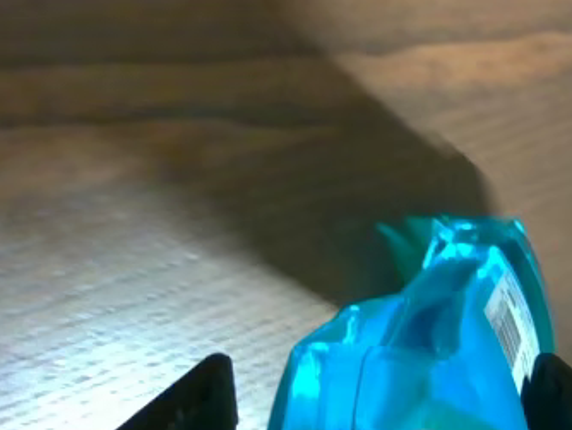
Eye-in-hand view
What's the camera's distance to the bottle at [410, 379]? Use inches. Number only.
3.1

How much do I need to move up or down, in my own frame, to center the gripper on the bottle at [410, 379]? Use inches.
up 0.6

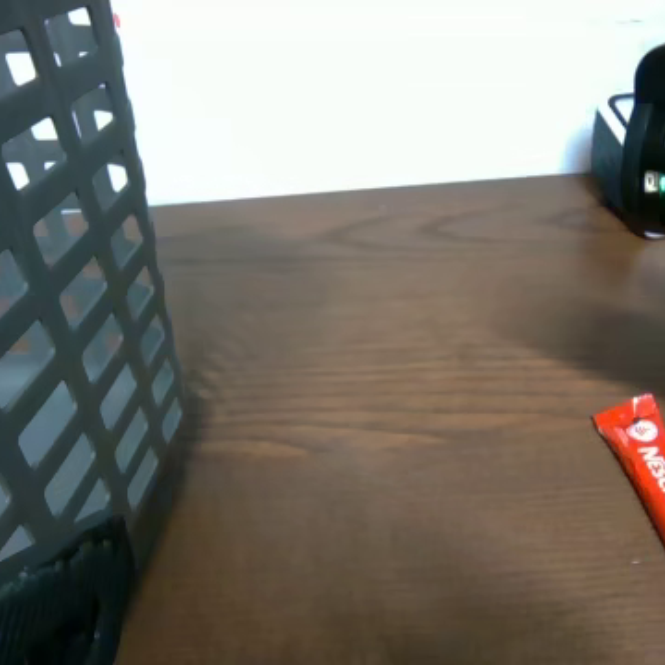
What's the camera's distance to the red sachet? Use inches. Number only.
11.2

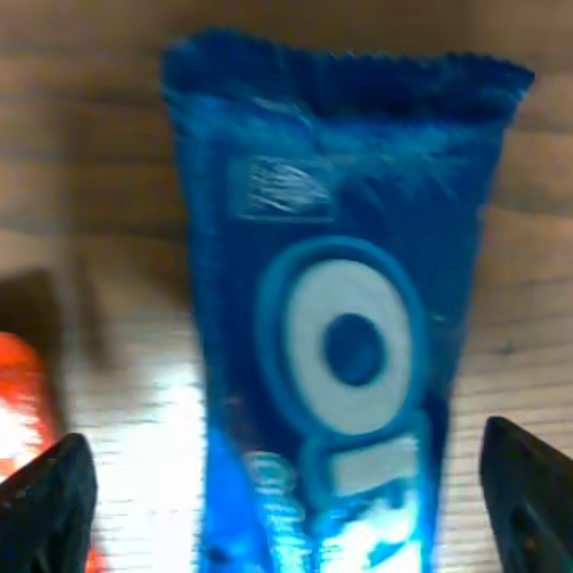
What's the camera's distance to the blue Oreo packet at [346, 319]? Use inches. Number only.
3.2

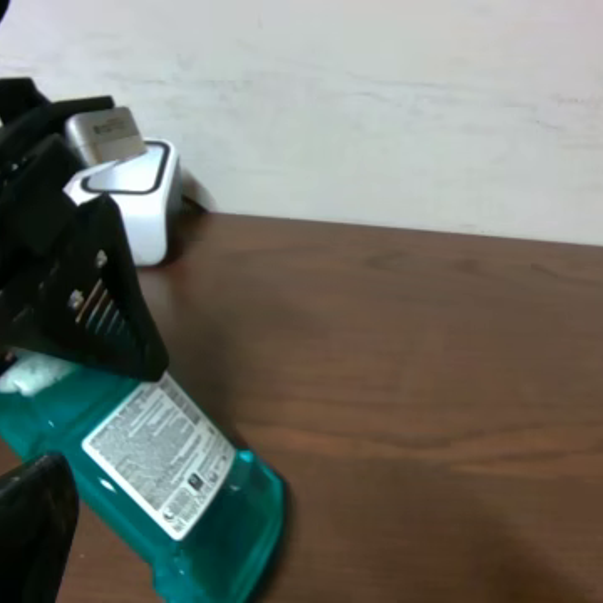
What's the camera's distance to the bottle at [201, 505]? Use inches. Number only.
8.7

